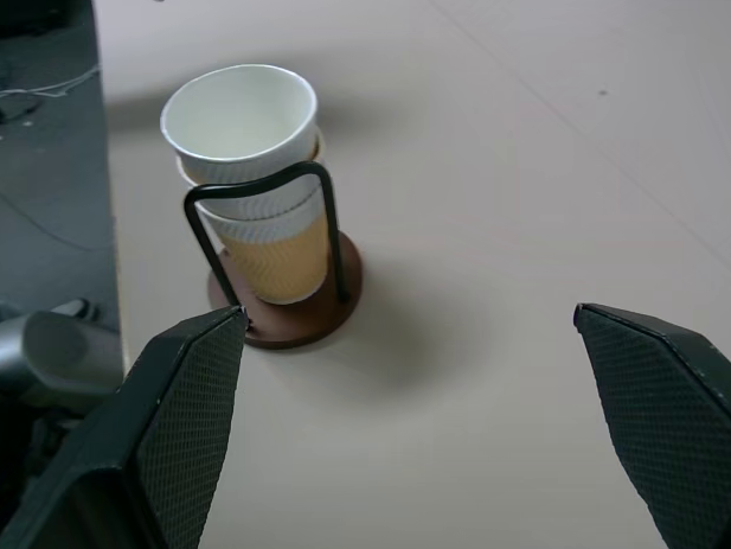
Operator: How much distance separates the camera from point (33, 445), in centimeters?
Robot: I'd estimate 40.3 cm.
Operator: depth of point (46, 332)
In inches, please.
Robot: Depth: 17.4 in.
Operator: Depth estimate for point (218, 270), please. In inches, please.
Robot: It's roughly 9.5 in from the lens.
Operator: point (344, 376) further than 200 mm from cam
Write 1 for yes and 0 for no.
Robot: 1
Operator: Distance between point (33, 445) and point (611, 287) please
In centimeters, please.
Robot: Close to 48.4 cm.
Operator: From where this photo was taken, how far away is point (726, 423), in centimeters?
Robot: The camera is 6.2 cm from point (726, 423).
